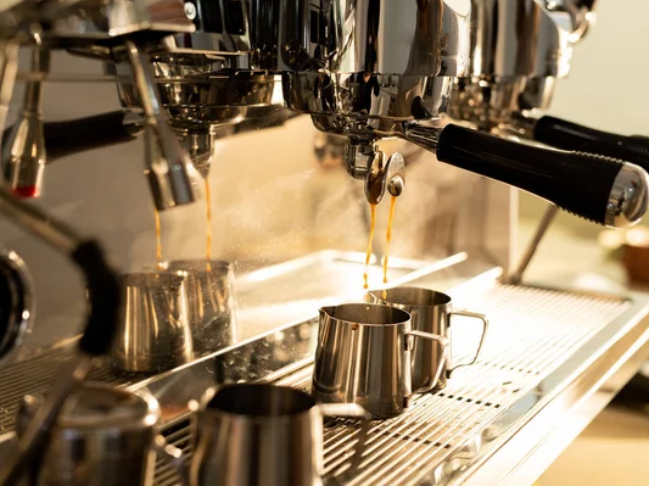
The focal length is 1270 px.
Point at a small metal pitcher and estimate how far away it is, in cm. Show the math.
Position in the image: (368, 357)
Edge pixels: (318, 342), (438, 373)
Span in the image = √((438 − 318)² + (373 − 342)²) = 124 px
Actual span ≈ 7.4 cm
Depth = focal length × actual span / span in the image = 1270 × 7.4 / 124 = 75.8 cm
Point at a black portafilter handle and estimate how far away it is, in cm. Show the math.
Position in the image: (553, 176)
Edge pixels: (438, 139), (648, 202)
Span in the image = √((648 − 438)² + (202 − 139)²) = 219 px
Actual span ≈ 12.2 cm
Depth = focal length × actual span / span in the image = 1270 × 12.2 / 219 = 70.7 cm
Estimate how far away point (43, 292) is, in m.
0.71
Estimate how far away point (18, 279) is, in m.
0.67
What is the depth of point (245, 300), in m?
0.86
